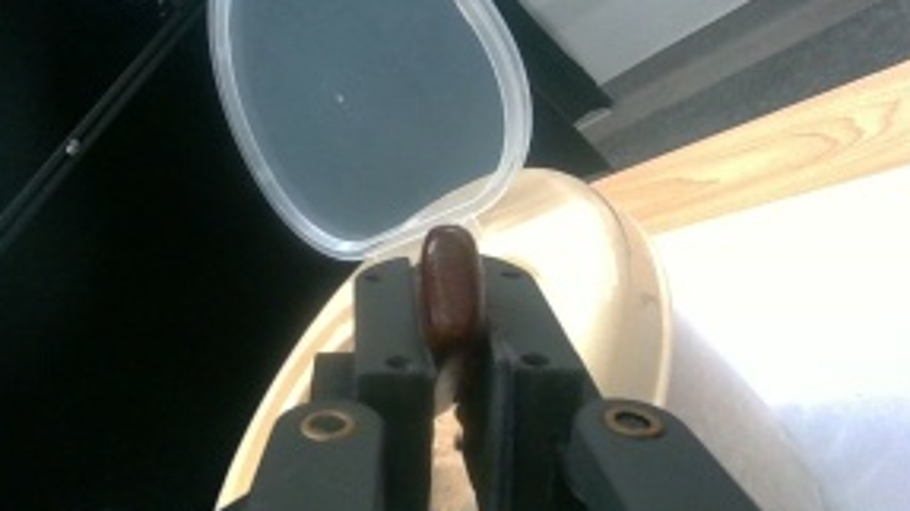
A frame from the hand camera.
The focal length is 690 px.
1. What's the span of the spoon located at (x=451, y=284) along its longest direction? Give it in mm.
Around 19 mm
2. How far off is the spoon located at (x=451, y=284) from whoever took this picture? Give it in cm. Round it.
Around 9 cm
